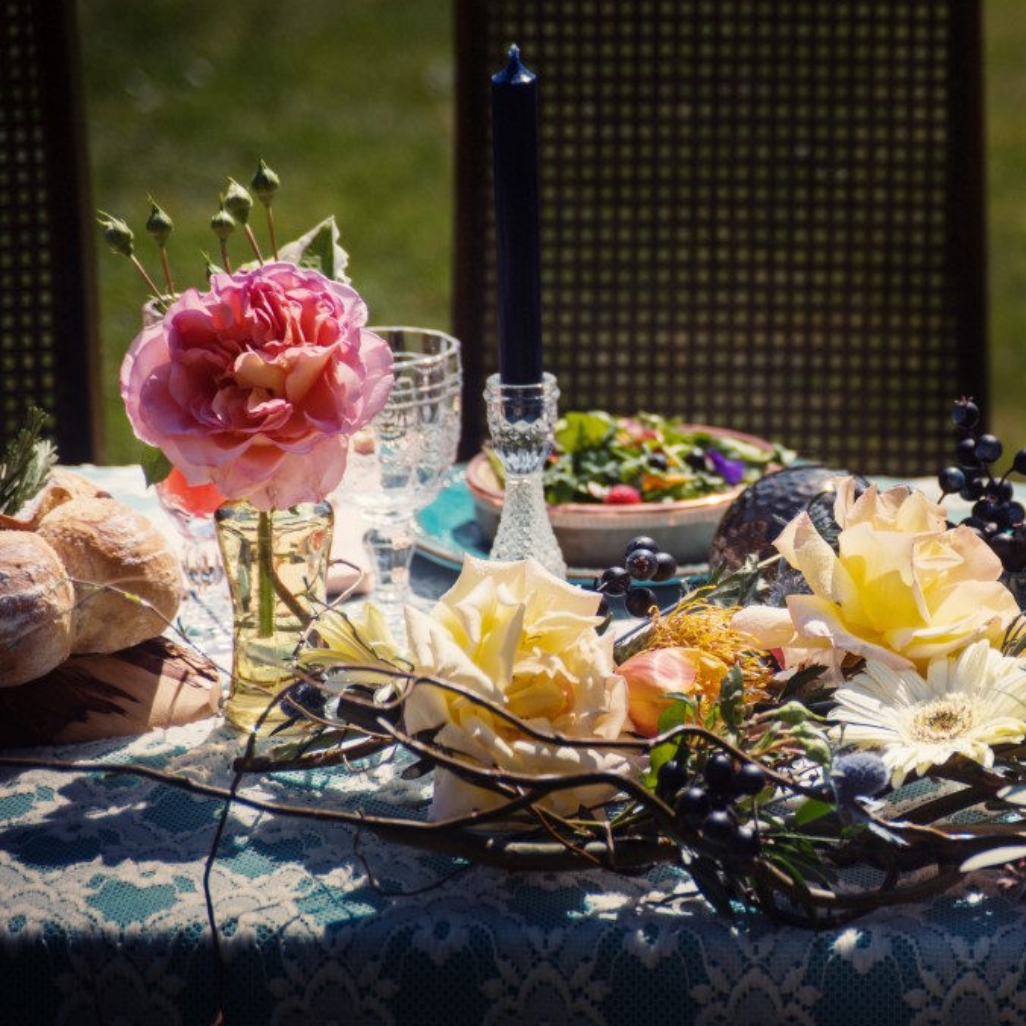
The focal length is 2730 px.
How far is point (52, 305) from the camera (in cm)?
177.3
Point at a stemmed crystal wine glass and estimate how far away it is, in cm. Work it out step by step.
Pixel: (405, 454)
Edges: (392, 626), (428, 330)
Size in the image = sqrt((428 - 392)^2 + (626 - 330)^2) = 298 px
Physical size ≈ 14.1 cm
Distance = focal length * physical size / size in the image = 2730 * 14.1 / 298 = 129.2 cm
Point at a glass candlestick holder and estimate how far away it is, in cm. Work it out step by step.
Pixel: (524, 469)
Edges: (518, 386), (530, 557)
Size in the image = sqrt((530 - 518)^2 + (557 - 386)^2) = 171 px
Physical size ≈ 7.7 cm
Distance = focal length * physical size / size in the image = 2730 * 7.7 / 171 = 122.9 cm
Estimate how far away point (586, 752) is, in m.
1.044
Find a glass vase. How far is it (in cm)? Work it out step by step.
Pixel: (270, 598)
Edges: (251, 732), (283, 510)
Size in the image = sqrt((283 - 251)^2 + (732 - 510)^2) = 224 px
Physical size ≈ 9.6 cm
Distance = focal length * physical size / size in the image = 2730 * 9.6 / 224 = 117.0 cm
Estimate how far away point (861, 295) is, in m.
1.862
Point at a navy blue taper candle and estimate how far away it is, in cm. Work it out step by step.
Pixel: (516, 220)
Edges: (513, 47), (519, 384)
Size in the image = sqrt((519 - 513)^2 + (384 - 47)^2) = 337 px
Physical size ≈ 14.4 cm
Distance = focal length * physical size / size in the image = 2730 * 14.4 / 337 = 116.7 cm
